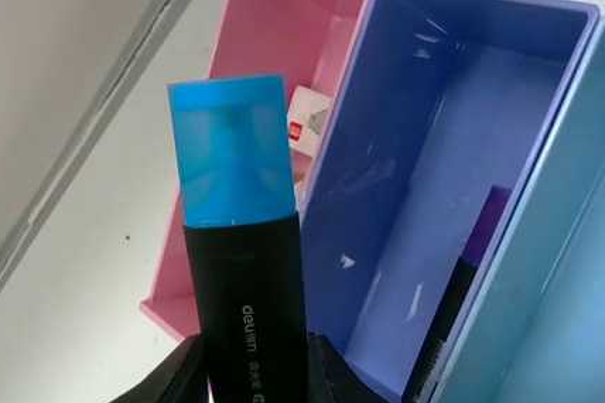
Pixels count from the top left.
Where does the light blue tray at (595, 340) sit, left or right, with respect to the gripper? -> right
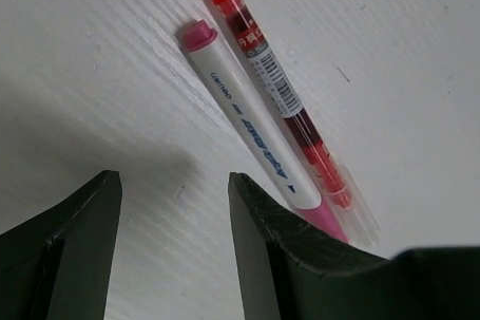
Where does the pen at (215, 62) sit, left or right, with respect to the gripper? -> right
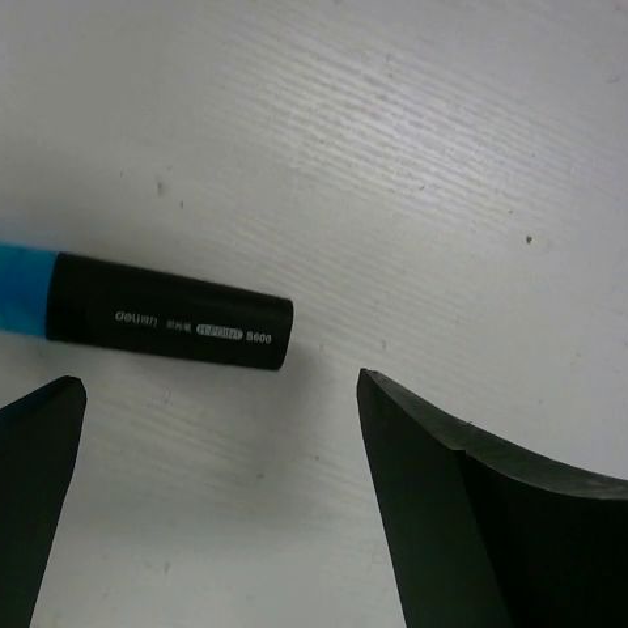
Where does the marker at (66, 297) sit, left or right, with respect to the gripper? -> left
